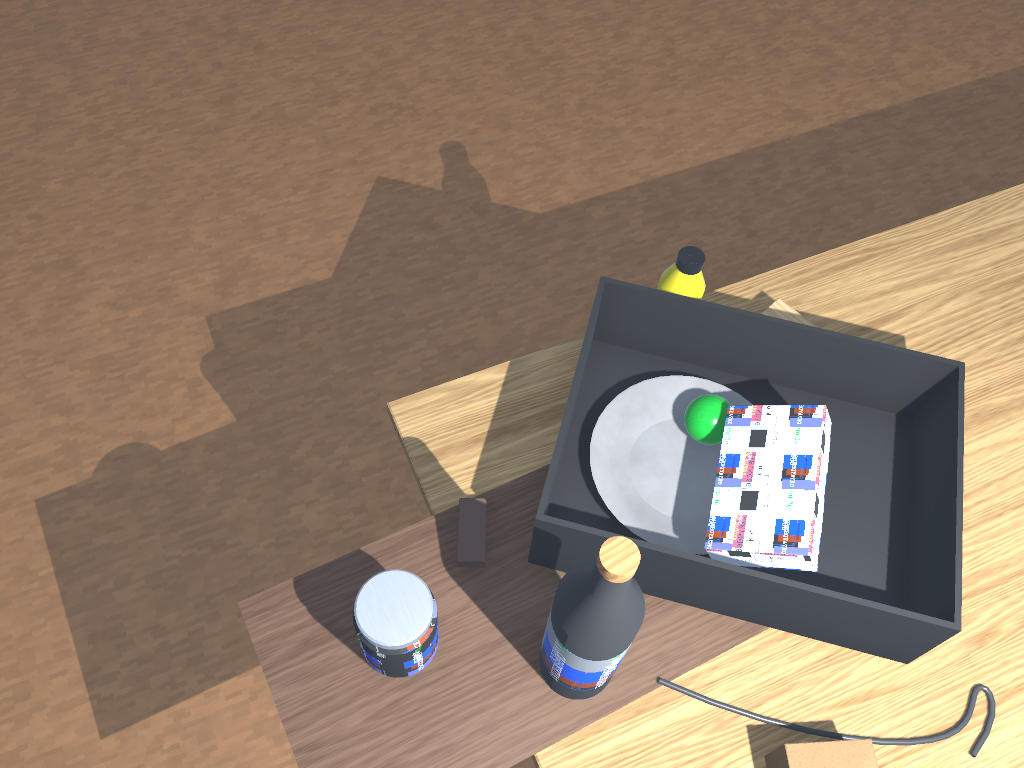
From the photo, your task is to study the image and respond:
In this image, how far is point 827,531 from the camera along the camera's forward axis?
1019 millimetres

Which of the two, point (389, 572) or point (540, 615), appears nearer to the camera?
point (389, 572)

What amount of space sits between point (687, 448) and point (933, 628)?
1.030ft

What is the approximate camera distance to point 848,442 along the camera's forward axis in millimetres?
1077

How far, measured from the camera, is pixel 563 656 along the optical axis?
0.815 m

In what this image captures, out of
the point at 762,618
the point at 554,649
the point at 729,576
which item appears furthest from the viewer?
the point at 762,618

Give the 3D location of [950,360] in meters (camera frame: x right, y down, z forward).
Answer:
(0.470, -0.025, 1.000)

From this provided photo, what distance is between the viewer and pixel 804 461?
0.936 metres

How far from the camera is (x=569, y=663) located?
81.9cm

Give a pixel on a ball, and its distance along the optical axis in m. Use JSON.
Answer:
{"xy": [706, 418], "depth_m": 1.020}

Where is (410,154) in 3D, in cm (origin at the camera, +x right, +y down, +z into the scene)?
(-25.7, -58.2, 236.7)

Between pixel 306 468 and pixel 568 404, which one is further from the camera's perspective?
pixel 306 468

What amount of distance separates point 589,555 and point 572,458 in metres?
0.150

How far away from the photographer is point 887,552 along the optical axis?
101.0cm

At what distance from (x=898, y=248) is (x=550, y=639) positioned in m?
0.746

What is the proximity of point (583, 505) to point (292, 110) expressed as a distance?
5.782ft

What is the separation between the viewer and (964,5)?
2775 mm

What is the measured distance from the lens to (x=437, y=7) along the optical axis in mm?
2660

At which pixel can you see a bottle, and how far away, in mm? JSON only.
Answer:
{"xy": [593, 621], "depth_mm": 741}
